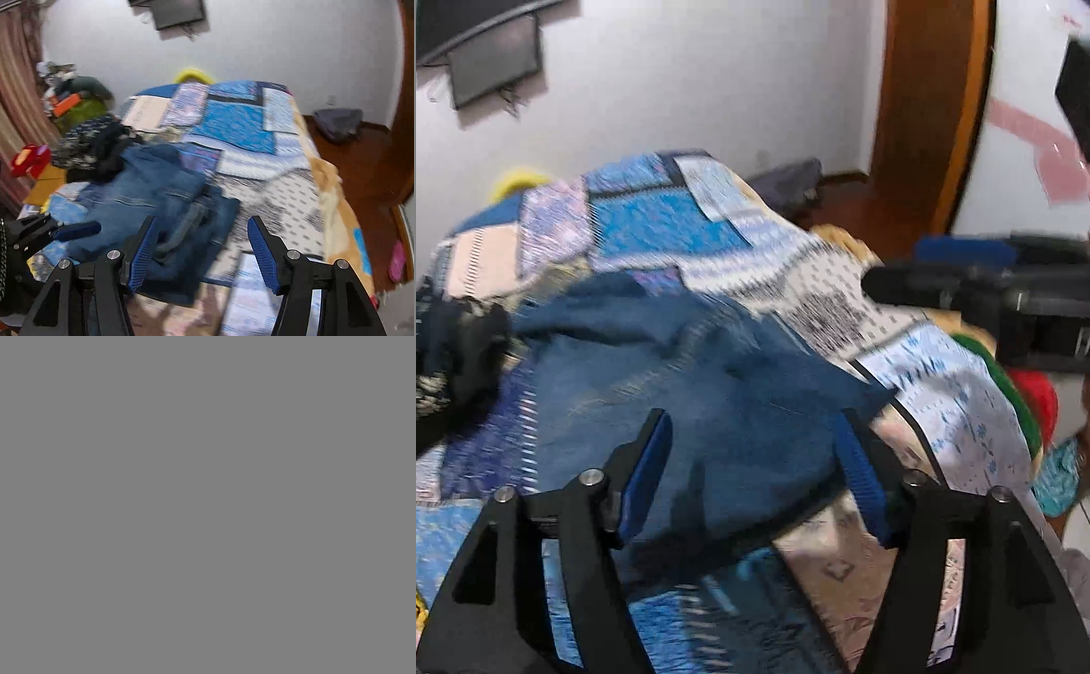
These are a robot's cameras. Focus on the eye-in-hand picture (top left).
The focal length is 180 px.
Between the patchwork bedspread at (236, 123) and the dark bag at (338, 123), the one lying at greater depth is the dark bag.
Pixel (339, 155) lies at roughly 108.0 cm from the camera.
The direct distance between the patchwork bedspread at (236, 123) and the dark bag at (338, 123) works out to 104.8 cm.
